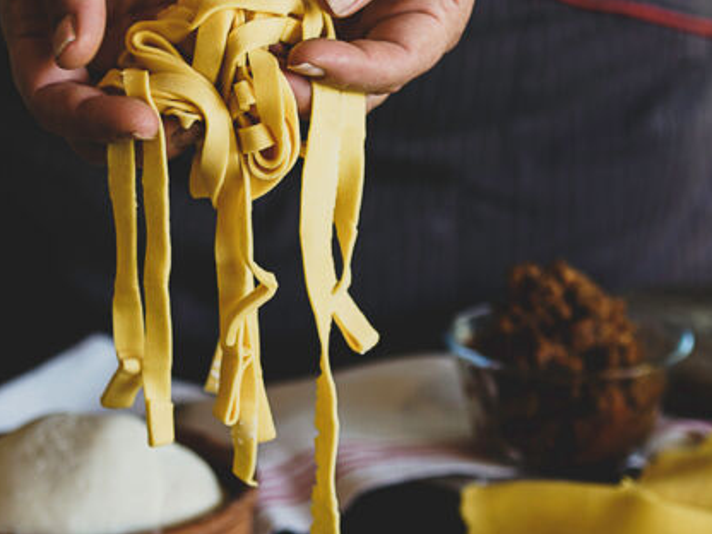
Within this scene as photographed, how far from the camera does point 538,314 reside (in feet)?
4.60

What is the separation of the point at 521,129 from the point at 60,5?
792 mm

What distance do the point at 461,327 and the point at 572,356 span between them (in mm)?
144

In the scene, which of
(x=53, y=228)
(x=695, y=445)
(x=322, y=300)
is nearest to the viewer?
(x=322, y=300)

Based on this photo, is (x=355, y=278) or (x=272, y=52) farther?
(x=355, y=278)

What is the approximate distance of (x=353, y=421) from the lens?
149 centimetres

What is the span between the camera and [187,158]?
1.59m

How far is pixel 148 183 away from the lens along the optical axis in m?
0.98

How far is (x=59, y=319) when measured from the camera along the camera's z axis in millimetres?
1754

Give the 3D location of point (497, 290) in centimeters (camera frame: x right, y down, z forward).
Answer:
(15, 2, 178)

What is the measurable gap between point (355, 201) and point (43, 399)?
60cm

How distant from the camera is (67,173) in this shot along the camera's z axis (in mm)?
1635

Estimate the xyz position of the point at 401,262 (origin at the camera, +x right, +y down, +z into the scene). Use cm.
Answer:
(5, 0, 173)

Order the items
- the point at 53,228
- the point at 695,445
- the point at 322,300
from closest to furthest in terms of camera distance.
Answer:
the point at 322,300
the point at 695,445
the point at 53,228

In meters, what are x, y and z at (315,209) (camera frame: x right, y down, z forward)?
(-0.02, -0.03, 0.99)

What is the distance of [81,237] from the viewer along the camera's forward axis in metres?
1.68

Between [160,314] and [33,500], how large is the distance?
8.3 inches

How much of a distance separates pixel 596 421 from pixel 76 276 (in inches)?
23.3

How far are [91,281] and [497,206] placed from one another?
0.42m

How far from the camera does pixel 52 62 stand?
106 centimetres

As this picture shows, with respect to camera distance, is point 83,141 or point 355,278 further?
point 355,278

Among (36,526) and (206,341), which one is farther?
(206,341)

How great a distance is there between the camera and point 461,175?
5.64 ft
